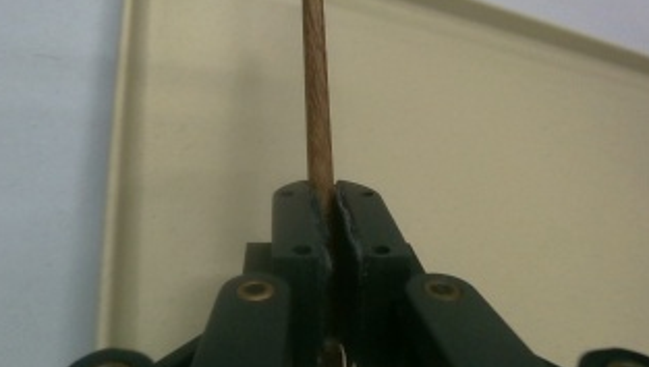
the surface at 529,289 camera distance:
184 millimeters
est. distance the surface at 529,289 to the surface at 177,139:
146 millimeters
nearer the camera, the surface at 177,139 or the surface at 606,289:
the surface at 177,139
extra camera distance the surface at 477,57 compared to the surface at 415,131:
51 millimeters
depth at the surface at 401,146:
188 millimeters
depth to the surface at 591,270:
207 millimeters
